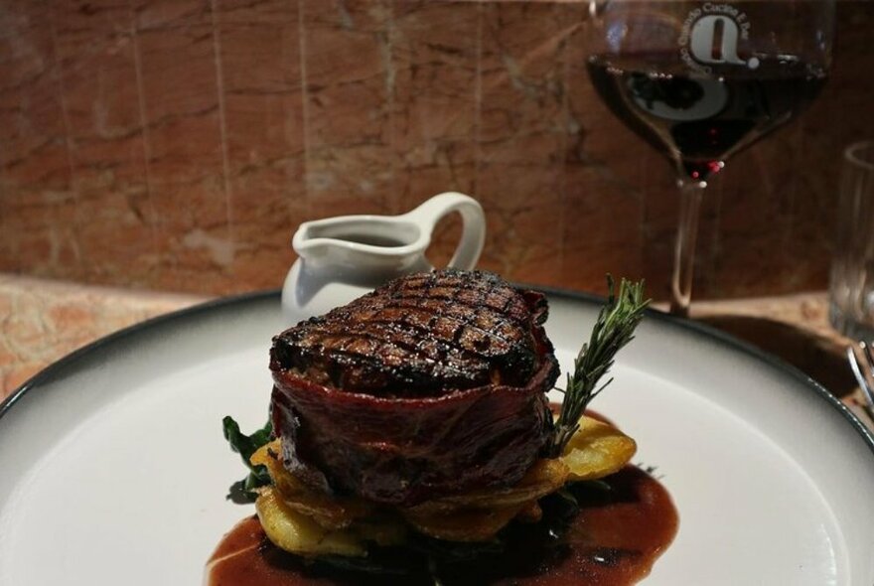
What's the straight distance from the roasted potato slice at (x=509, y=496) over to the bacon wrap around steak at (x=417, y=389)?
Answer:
2.0 inches
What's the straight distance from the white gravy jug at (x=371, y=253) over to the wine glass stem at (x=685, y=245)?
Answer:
6.2 inches
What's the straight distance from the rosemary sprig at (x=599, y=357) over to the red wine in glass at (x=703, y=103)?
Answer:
4.7 inches
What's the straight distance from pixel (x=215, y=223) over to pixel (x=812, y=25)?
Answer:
10.6 inches
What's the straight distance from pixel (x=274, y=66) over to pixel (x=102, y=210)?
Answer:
4.1 inches
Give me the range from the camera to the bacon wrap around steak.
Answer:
17.6 inches
